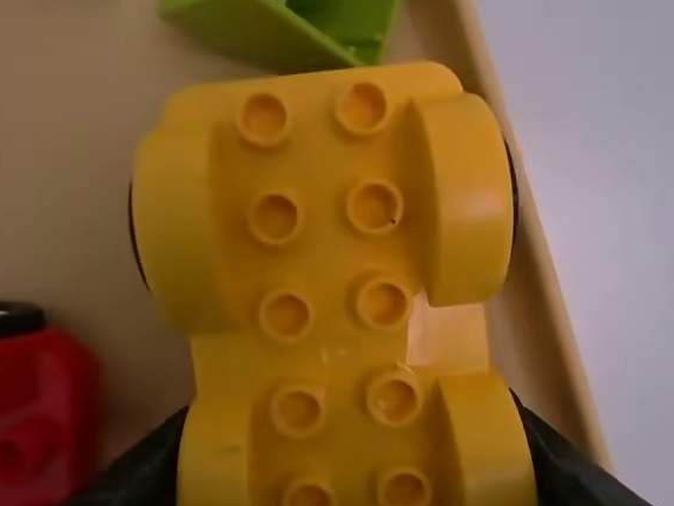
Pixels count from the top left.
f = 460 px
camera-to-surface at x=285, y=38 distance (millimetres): 82
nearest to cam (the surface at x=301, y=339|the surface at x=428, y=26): surface at x=301, y=339
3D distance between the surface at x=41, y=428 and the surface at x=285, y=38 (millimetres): 81
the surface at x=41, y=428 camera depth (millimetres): 81
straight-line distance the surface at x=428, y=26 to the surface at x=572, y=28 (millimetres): 32
